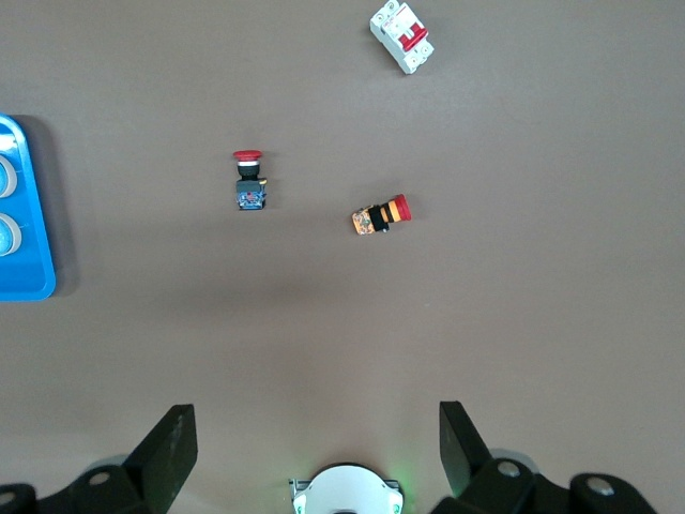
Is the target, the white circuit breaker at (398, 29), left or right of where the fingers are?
I'm going with right.
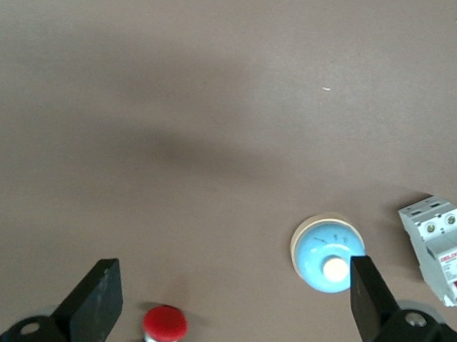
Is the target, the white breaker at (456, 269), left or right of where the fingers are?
I'm going with right.
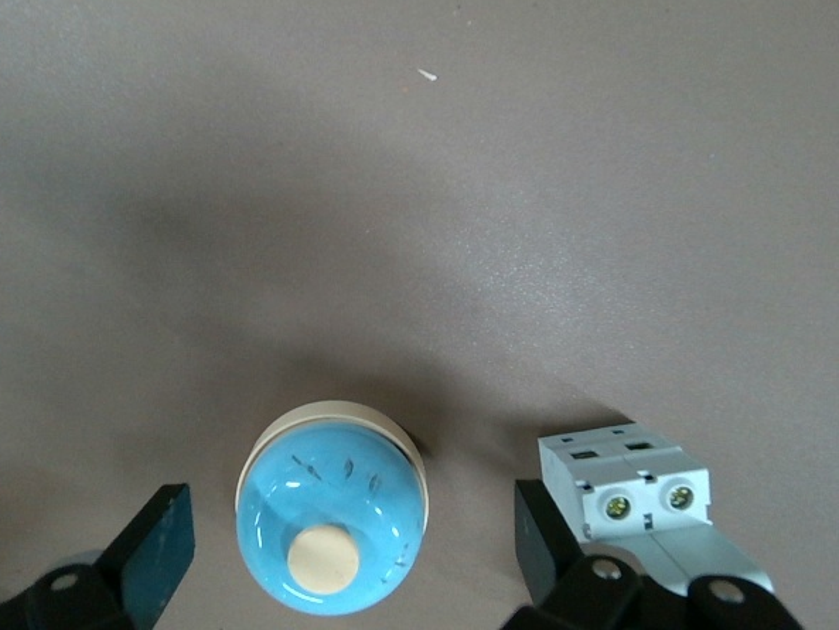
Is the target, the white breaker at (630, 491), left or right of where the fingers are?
I'm going with right.
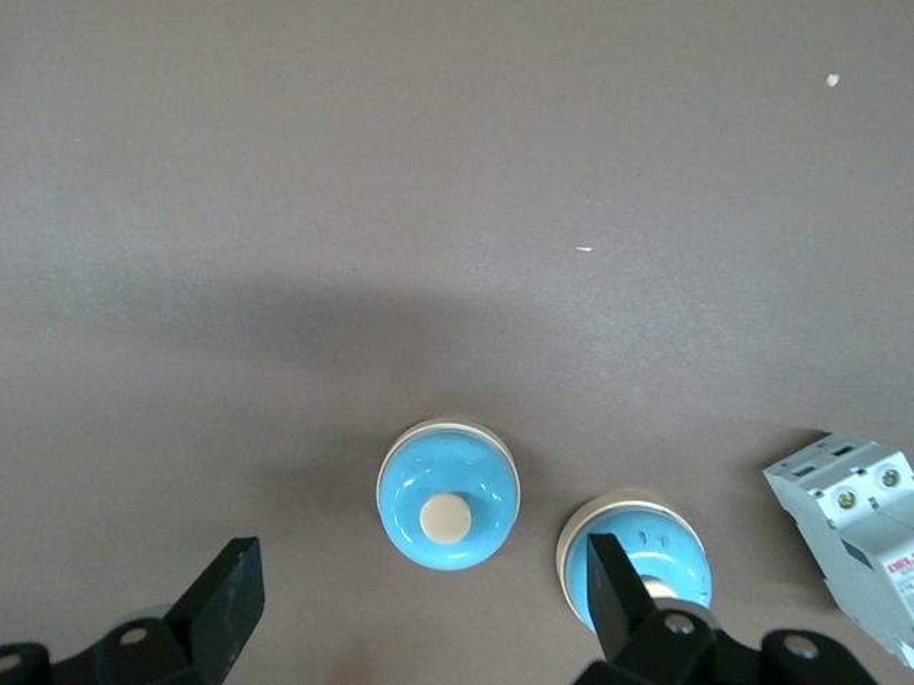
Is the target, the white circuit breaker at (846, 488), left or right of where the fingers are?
I'm going with right.
